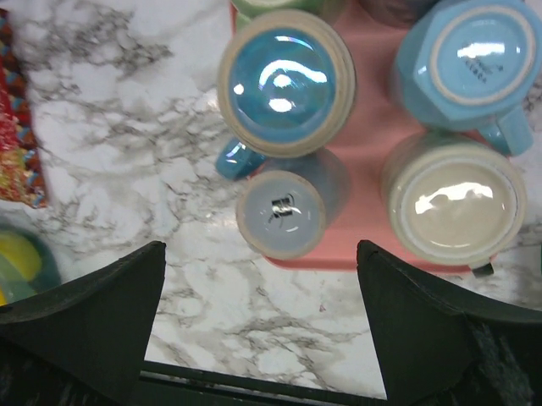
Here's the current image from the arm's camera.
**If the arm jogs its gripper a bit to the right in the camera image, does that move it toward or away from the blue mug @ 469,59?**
Toward

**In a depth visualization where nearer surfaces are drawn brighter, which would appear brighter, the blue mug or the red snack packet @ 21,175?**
The blue mug

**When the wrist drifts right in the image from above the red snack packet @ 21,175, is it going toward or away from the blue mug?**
Toward

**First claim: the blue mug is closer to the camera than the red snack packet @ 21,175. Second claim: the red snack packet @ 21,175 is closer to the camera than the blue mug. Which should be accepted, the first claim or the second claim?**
The first claim

